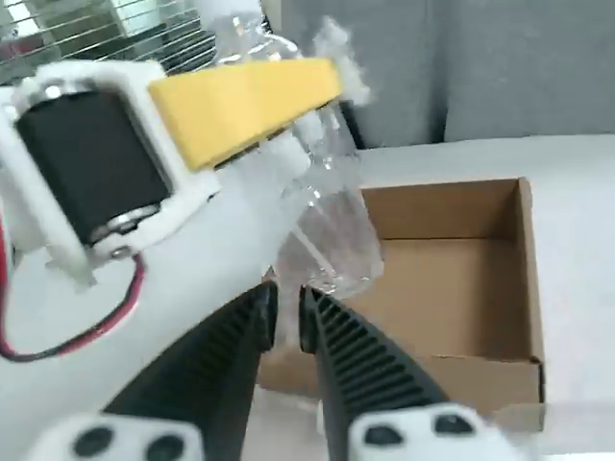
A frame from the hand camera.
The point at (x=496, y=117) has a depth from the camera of 47.0cm.
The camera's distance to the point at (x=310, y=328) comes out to 12.5cm.
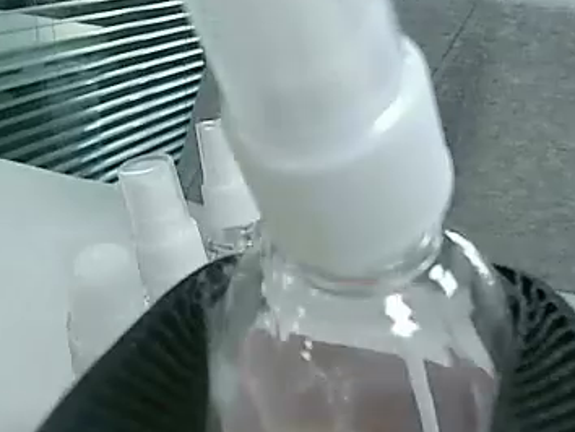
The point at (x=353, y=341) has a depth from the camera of 9.9cm.
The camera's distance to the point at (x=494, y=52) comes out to 42.9cm.
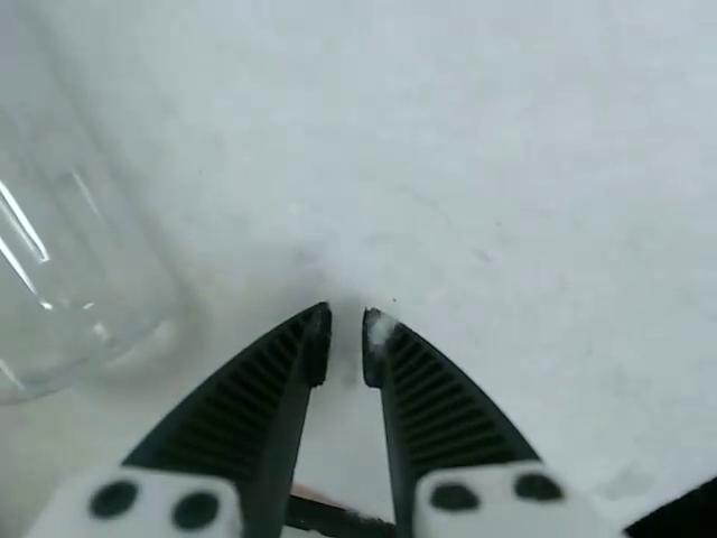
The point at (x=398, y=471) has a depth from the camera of 8.9cm.
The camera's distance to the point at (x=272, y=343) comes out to 11.6cm.
